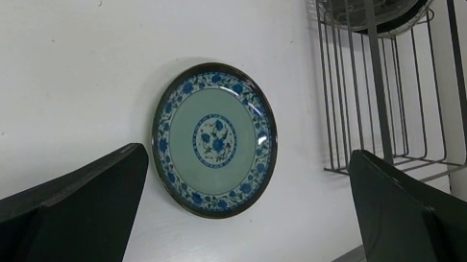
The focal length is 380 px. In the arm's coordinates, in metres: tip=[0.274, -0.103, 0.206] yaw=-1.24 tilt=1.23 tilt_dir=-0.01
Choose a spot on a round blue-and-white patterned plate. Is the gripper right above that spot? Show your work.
Round blue-and-white patterned plate: at (213, 127)
Going straight down, the gripper lands at: (79, 170)
Offset right in the image ≈ 0.122 m
Offset up in the image ≈ 0.048 m
Image right, in the arm's axes = (cos(yaw), sin(yaw)) = (cos(-1.24), sin(-1.24)) = (0.325, -0.946)
Image up, in the arm's axes = (-sin(yaw), cos(yaw)) = (0.946, 0.325)
Move = offset right × image right + offset up × image up = 0.122 × (0.325, -0.946) + 0.048 × (0.946, 0.325) = (0.085, -0.100) m
New position = tip + move = (0.274, -0.103) + (0.085, -0.100) = (0.359, -0.203) m
Length of the move = √(0.085² + (-0.100)²) = 0.131 m
Lined up (within 0.02 m)? 0.131 ≥ 0.02, so no
